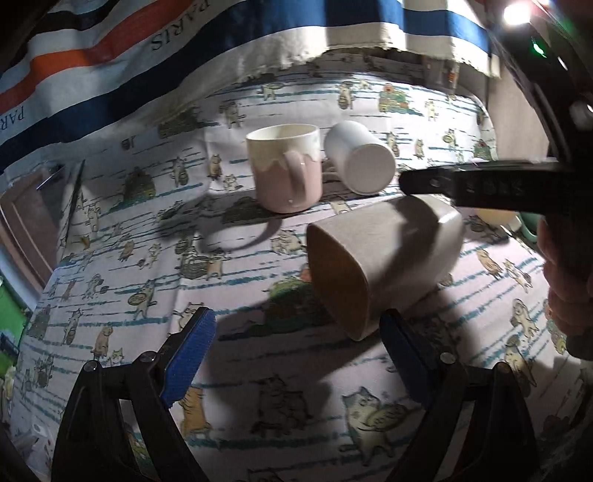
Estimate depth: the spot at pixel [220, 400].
114 mm.

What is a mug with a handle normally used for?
Drinking hot beverages

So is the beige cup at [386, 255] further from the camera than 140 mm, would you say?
No.

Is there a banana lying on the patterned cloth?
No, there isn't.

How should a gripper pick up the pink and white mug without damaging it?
Grip it gently by the handle or around its sides, and avoid squeezing too hard.

